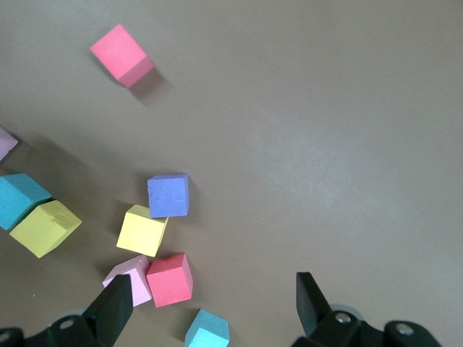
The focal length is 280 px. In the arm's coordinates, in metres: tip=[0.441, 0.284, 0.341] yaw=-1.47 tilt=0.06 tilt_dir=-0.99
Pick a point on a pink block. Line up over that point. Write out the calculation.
Pink block: pixel (116, 50)
Where the gripper would land: (214, 191)
Gap right in the image ≈ -0.143 m
Gap up in the image ≈ 0.226 m
Image right, in the arm's axes = (cos(yaw), sin(yaw)) = (cos(-1.47), sin(-1.47)) = (0.101, -0.995)
Image up, in the arm's axes = (-sin(yaw), cos(yaw)) = (0.995, 0.101)
Move = gap right × image right + gap up × image up = -0.143 × (0.101, -0.995) + 0.226 × (0.995, 0.101) = (0.210, 0.165) m
New position = tip + move = (0.441, 0.284) + (0.210, 0.165) = (0.651, 0.449) m
Length of the move = √(0.210² + 0.165²) = 0.267 m
Lined up to begin with (within 0.02 m)? 0.267 ≥ 0.02, so no
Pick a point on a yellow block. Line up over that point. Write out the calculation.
Yellow block: pixel (51, 223)
Where the gripper would land: (214, 191)
Gap right in the image ≈ -0.258 m
Gap up in the image ≈ -0.038 m
Image right, in the arm's axes = (cos(yaw), sin(yaw)) = (cos(-1.47), sin(-1.47)) = (0.101, -0.995)
Image up, in the arm's axes = (-sin(yaw), cos(yaw)) = (0.995, 0.101)
Move = gap right × image right + gap up × image up = -0.258 × (0.101, -0.995) + (-0.038) × (0.995, 0.101) = (-0.064, 0.253) m
New position = tip + move = (0.441, 0.284) + (-0.064, 0.253) = (0.377, 0.537) m
Length of the move = √((-0.064)² + 0.253²) = 0.261 m
Lined up to begin with (within 0.02 m)? 0.261 ≥ 0.02, so no
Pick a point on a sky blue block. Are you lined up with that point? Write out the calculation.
Sky blue block: pixel (22, 194)
Where the gripper would land: (214, 191)
Gap right in the image ≈ -0.298 m
Gap up in the image ≈ 0.009 m
Image right, in the arm's axes = (cos(yaw), sin(yaw)) = (cos(-1.47), sin(-1.47)) = (0.101, -0.995)
Image up, in the arm's axes = (-sin(yaw), cos(yaw)) = (0.995, 0.101)
Move = gap right × image right + gap up × image up = -0.298 × (0.101, -0.995) + 0.009 × (0.995, 0.101) = (-0.021, 0.297) m
New position = tip + move = (0.441, 0.284) + (-0.021, 0.297) = (0.420, 0.581) m
Length of the move = √((-0.021)² + 0.297²) = 0.298 m
Lined up (within 0.02 m)? 0.298 ≥ 0.02, so no
